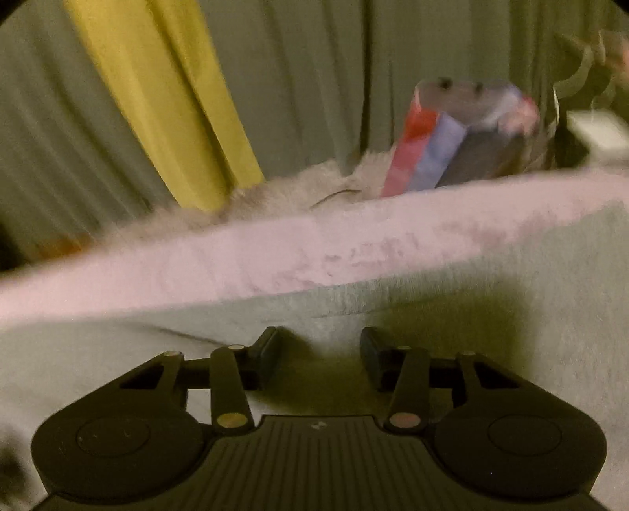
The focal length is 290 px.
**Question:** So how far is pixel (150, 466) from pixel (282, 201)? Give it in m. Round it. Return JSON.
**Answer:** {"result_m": 0.86}

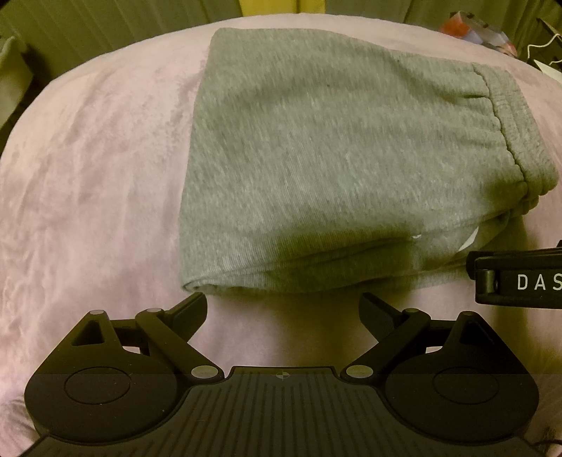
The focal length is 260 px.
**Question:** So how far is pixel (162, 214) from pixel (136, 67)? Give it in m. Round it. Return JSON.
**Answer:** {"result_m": 0.28}

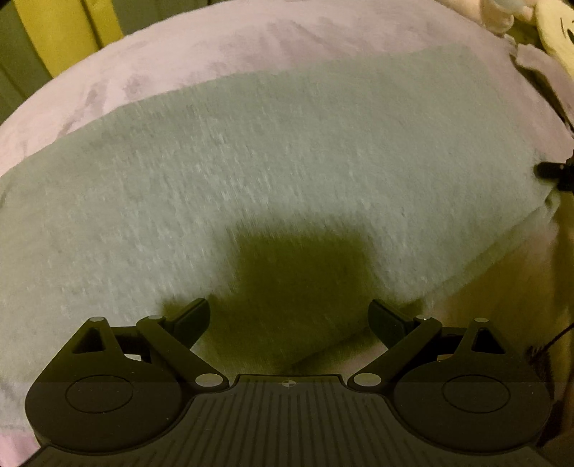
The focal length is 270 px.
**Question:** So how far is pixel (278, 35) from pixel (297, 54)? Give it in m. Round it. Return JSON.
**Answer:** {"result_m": 0.06}

